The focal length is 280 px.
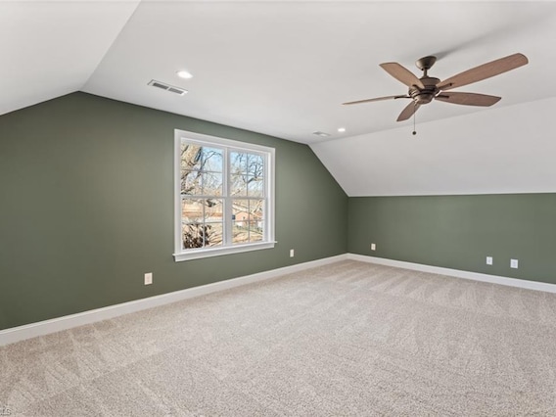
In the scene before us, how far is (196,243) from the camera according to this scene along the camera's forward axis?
3969mm

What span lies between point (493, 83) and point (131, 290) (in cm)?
435

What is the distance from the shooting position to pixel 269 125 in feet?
13.7

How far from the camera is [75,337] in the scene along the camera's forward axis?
2663 mm

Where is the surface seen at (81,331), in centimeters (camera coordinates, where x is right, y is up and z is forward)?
(-191, -119, 278)

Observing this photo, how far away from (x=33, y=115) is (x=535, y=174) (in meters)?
6.05

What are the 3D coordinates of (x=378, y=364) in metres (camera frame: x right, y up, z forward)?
(0.79, -1.22, 2.20)

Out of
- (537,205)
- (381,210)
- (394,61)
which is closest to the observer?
(394,61)

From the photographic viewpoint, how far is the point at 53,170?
9.14ft

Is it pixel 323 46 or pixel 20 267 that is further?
pixel 20 267

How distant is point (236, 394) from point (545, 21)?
10.2 feet

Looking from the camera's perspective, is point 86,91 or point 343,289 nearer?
point 86,91

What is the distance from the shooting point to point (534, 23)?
1.77m

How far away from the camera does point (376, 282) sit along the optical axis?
450 centimetres

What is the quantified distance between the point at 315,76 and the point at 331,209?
3709 mm

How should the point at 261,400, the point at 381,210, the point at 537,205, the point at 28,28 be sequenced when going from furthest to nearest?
1. the point at 381,210
2. the point at 537,205
3. the point at 261,400
4. the point at 28,28

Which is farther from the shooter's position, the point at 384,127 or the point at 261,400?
the point at 384,127

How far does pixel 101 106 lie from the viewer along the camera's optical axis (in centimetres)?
308

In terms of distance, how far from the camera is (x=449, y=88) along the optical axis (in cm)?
213

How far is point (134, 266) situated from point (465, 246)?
16.7 feet

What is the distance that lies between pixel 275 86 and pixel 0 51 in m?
1.94

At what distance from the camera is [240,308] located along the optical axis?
336 cm

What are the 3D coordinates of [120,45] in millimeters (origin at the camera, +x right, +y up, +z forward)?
(-1126, 1171, 2048)
